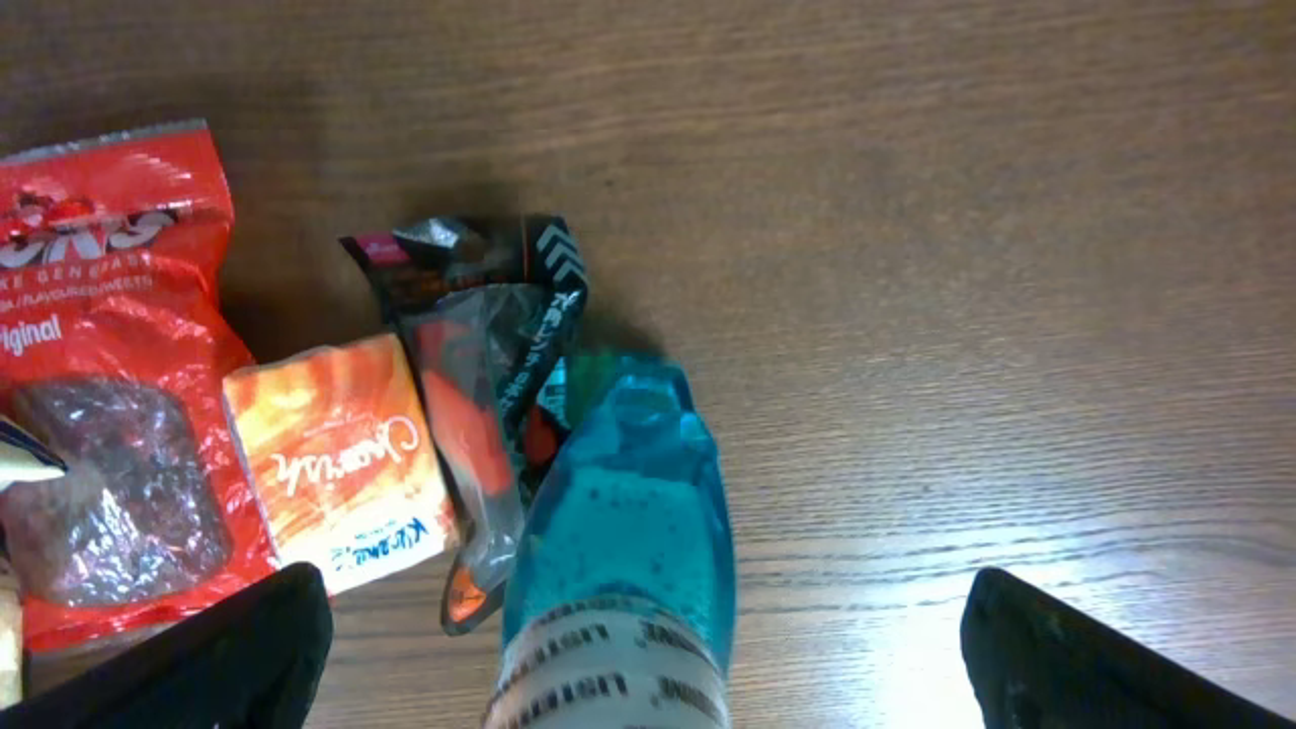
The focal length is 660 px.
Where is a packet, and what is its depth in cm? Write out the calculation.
Pixel: (136, 537)
Endpoints: (94, 140), (145, 627)
Apparent size = sqrt((145 - 94)^2 + (627 - 140)^2) = 490 px
Physical size: about 15.9 cm
Distance from the camera = focal length * physical size / apparent size = 660 * 15.9 / 490 = 21.4 cm
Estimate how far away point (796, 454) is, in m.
0.237
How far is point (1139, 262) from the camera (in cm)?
23.0
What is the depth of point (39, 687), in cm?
24.7
